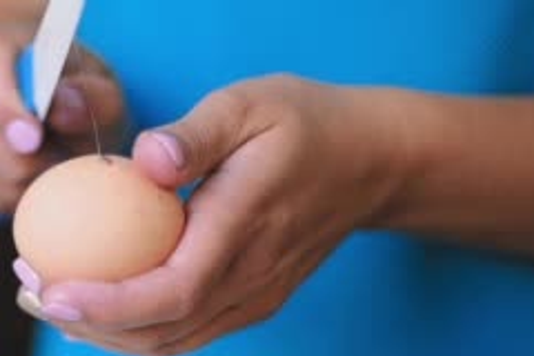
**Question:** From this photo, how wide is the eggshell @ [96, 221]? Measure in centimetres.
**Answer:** ~4 cm

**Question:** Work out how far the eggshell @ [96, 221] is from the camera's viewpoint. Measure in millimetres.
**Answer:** ~798 mm

